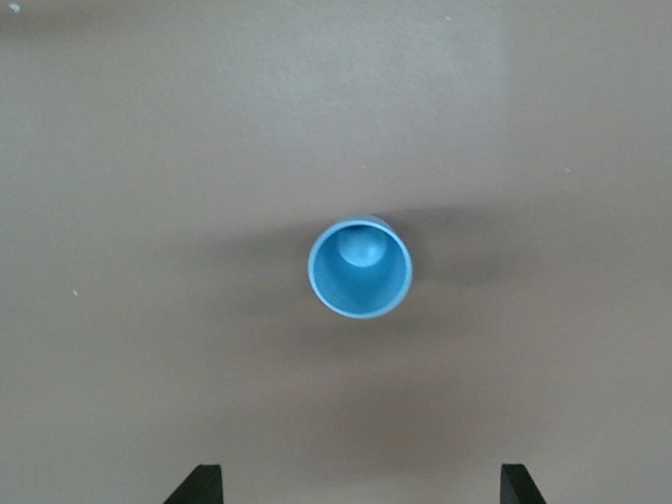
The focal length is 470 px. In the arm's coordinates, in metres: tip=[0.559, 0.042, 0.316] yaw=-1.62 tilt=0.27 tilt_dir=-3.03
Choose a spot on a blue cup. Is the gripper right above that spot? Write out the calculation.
Blue cup: at (360, 266)
Spot straight below the gripper: (367, 250)
Error right in the image ≈ -0.007 m
Error up in the image ≈ -0.015 m
Image right, in the arm's axes = (cos(yaw), sin(yaw)) = (cos(-1.62), sin(-1.62)) = (-0.049, -0.999)
Image up, in the arm's axes = (-sin(yaw), cos(yaw)) = (0.999, -0.049)
Move = error right × image right + error up × image up = -0.007 × (-0.049, -0.999) + (-0.015) × (0.999, -0.049) = (-0.015, 0.008) m
Goal = tip + move = (0.559, 0.042) + (-0.015, 0.008) = (0.544, 0.050) m
Length of the move = √((-0.015)² + 0.008²) = 0.017 m
Lined up (within 0.02 m)? 0.017 < 0.02, so yes
